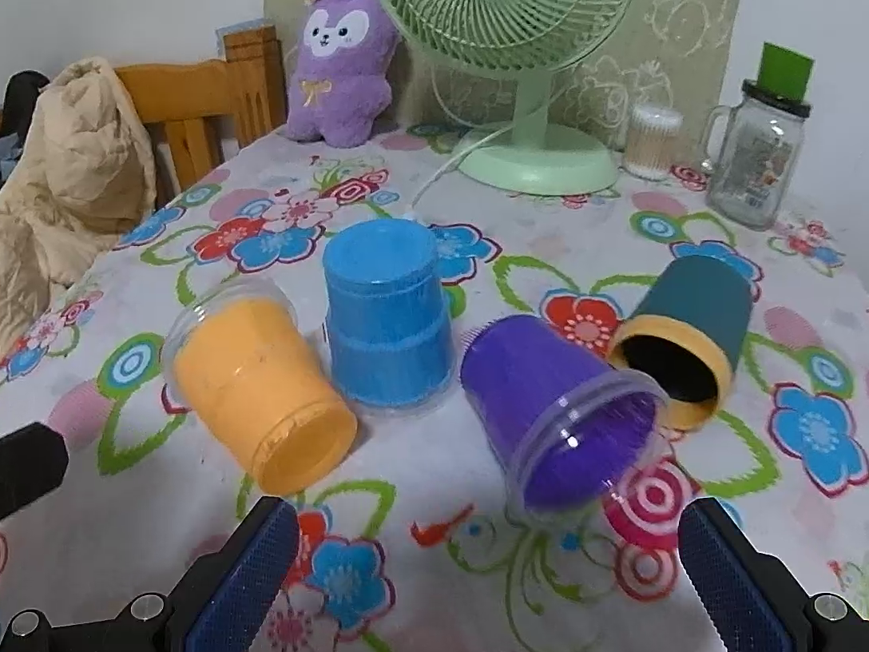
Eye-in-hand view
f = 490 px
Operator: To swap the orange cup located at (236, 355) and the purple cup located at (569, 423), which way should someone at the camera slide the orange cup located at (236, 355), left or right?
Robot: Right
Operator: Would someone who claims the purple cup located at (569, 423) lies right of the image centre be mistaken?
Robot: No
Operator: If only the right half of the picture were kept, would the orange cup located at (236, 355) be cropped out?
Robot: Yes
